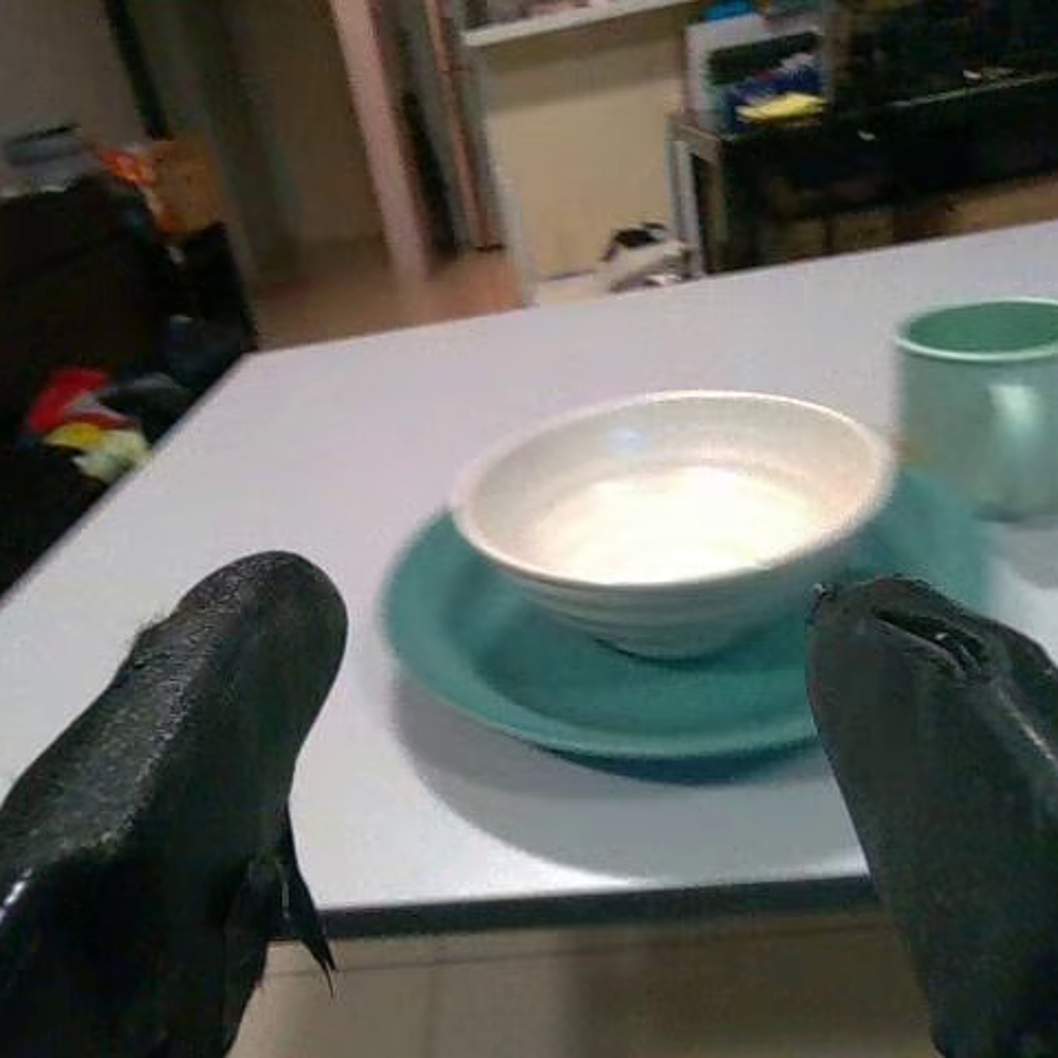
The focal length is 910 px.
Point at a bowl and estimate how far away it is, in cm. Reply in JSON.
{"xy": [666, 519], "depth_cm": 37.7}
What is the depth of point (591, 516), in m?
0.38
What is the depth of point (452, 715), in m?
0.33
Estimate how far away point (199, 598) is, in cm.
8.5
